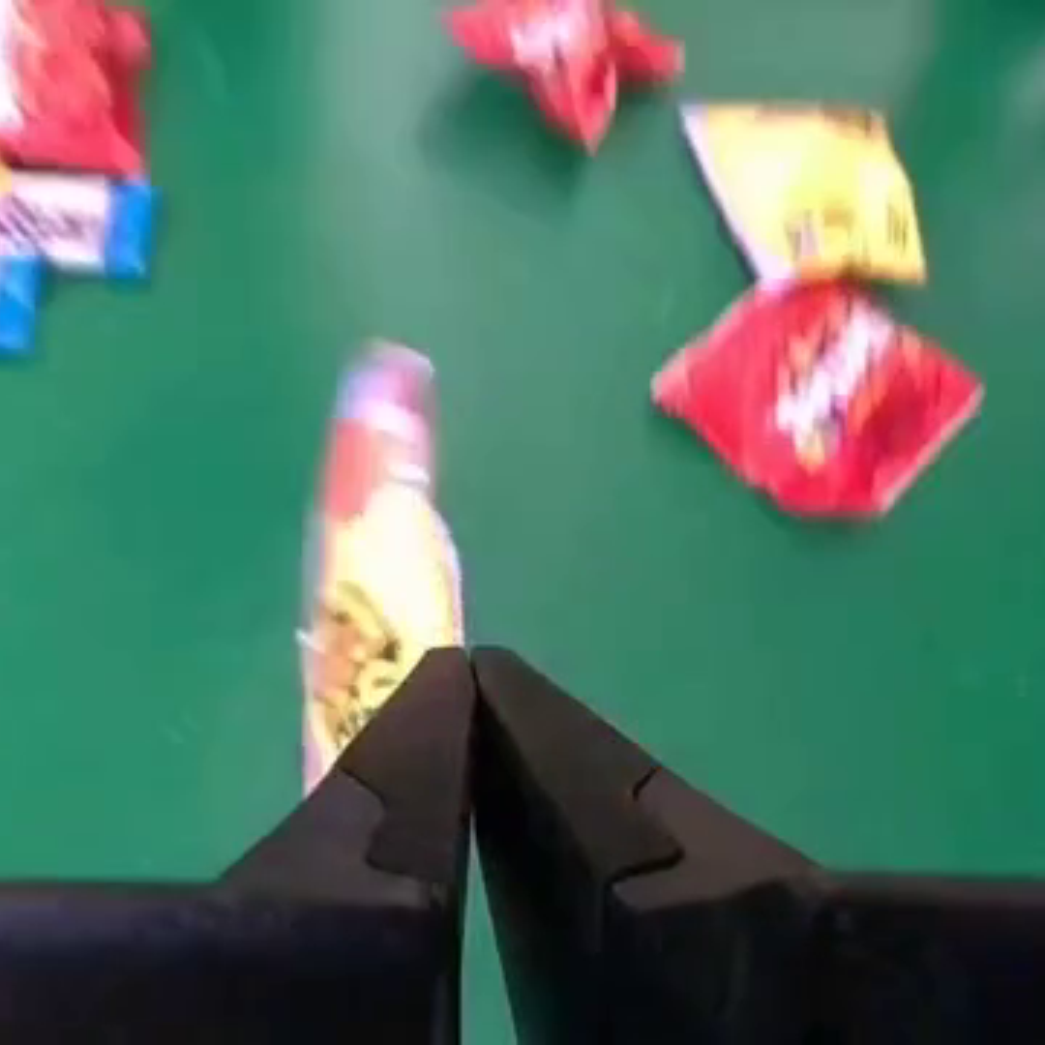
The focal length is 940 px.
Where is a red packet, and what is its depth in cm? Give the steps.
Position in the image: (820, 393)
Edge pixels: (726, 314), (913, 474)
Apparent size = √((913 - 726)² + (474 - 314)²) = 246 px
Physical size ≈ 7.3 cm
Depth = focal length × physical size / apparent size = 940 × 7.3 / 246 = 27.9 cm
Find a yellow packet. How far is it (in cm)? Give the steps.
Position in the image: (799, 164)
Edge pixels: (712, 194), (910, 194)
Apparent size = 910 - 712 = 198 px
Physical size ≈ 6.3 cm
Depth = focal length × physical size / apparent size = 940 × 6.3 / 198 = 29.9 cm
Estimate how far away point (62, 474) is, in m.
0.26
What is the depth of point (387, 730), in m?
0.08
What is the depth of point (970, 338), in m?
0.30
